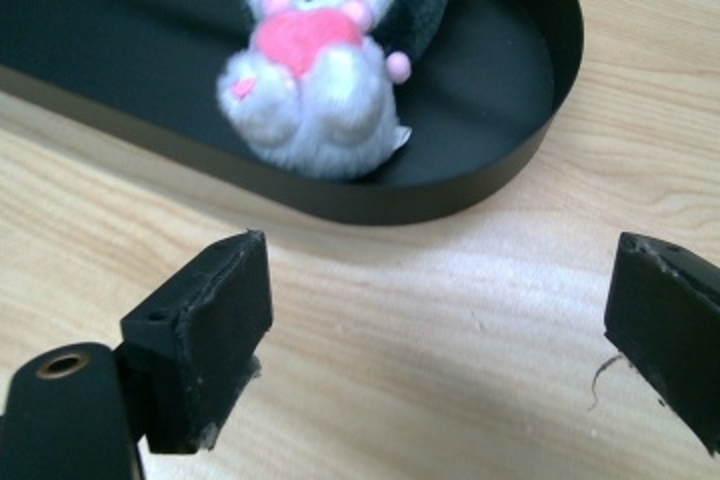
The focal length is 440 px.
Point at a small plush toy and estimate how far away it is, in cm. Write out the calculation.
Location: (305, 85)
Edge pixels: (219, 90), (393, 90)
Size in pixels = 393 - 219 = 174 px
Physical size: about 5.1 cm
Distance = focal length * physical size / size in pixels = 440 * 5.1 / 174 = 12.9 cm
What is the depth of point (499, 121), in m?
0.18
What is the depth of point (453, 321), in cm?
14.7
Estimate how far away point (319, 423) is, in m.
0.13
